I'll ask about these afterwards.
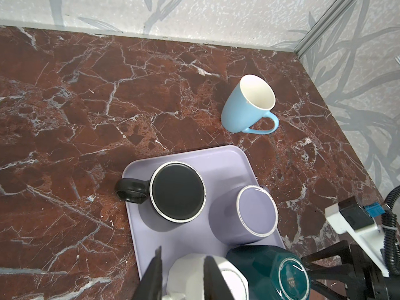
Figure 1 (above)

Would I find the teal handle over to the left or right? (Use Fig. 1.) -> right
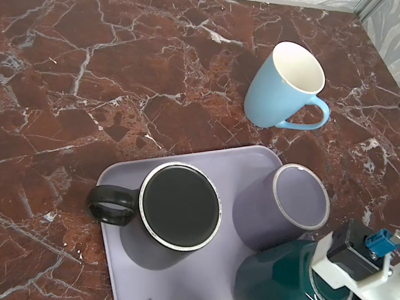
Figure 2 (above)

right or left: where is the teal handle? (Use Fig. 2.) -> right
